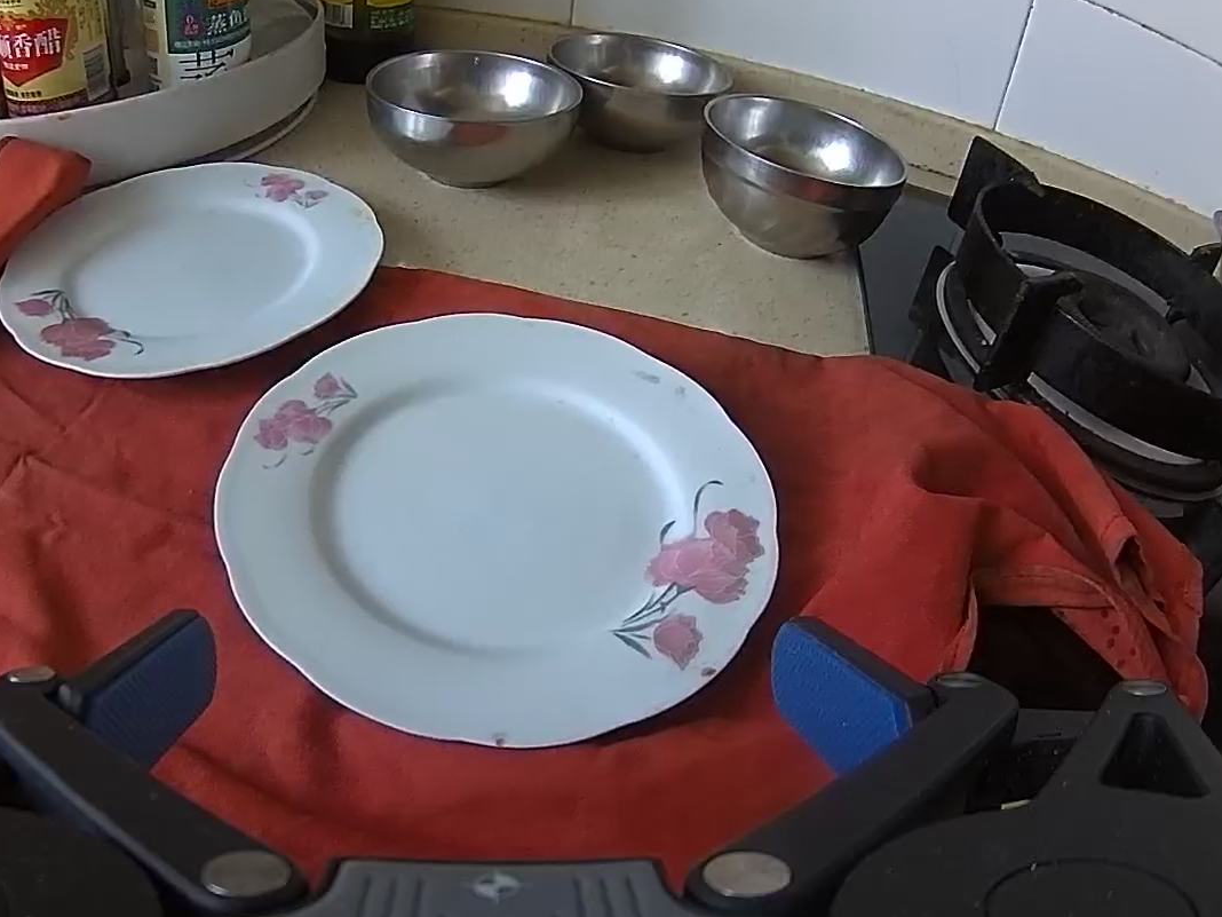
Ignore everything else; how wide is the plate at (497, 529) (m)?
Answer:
0.176 meters.
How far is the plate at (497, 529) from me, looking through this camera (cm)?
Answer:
26.7 centimeters.
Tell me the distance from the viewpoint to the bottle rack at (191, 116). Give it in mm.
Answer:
419 millimeters.
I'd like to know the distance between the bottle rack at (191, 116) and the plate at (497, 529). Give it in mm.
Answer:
299 millimeters.
